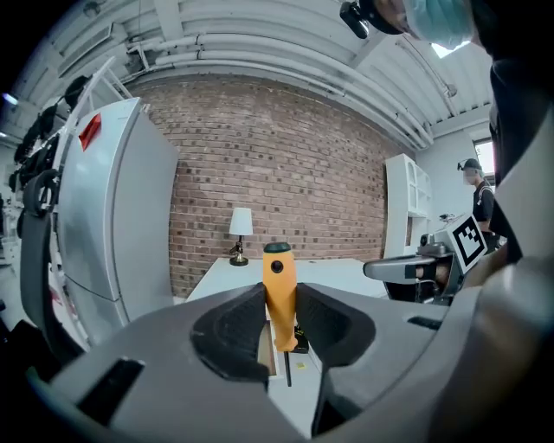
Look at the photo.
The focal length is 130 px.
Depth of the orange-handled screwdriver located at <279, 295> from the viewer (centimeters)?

8 cm

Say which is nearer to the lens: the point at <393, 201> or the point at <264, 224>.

the point at <264, 224>

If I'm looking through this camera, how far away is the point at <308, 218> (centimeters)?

112 cm

